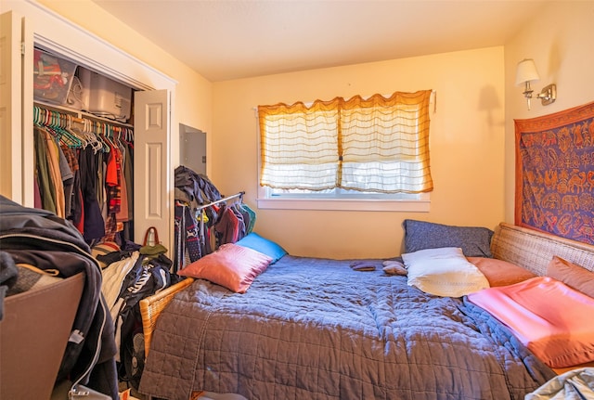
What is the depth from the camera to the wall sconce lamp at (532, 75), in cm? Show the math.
Edge pixels: (525, 58), (545, 105)
Actual size across the line of sight ~ 33.7 cm
Size in the image = sqrt((545 - 525)**2 + (105 - 58)**2) = 51 px
Focal length ~ 260 px
Distance = focal length * actual size / size in the image = 260 * 33.7 / 51 = 171.8 cm
